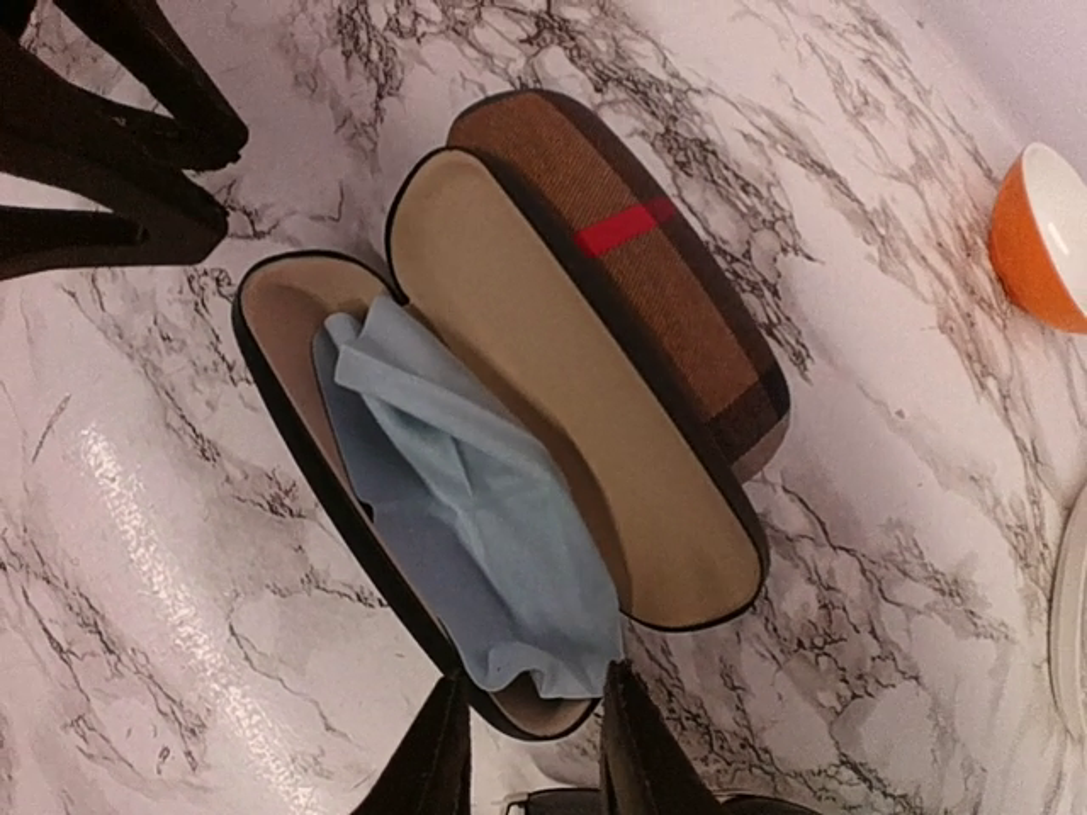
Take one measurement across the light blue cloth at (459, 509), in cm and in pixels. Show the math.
Actual size ≈ 4.9 cm
Opposite edges: (390, 553), (547, 455)
Size in pixels = √((547 - 390)² + (553 - 455)²) = 185 px
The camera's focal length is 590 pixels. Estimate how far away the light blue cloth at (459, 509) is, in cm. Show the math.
Distance = focal length · actual size / size in pixels = 590 · 4.9 / 185 = 15.6 cm
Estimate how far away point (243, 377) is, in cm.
18.2
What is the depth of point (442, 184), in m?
0.159
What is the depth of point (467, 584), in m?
0.149
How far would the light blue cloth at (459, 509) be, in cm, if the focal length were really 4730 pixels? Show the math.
Distance = focal length · actual size / size in pixels = 4730 · 4.9 / 185 = 125.3 cm
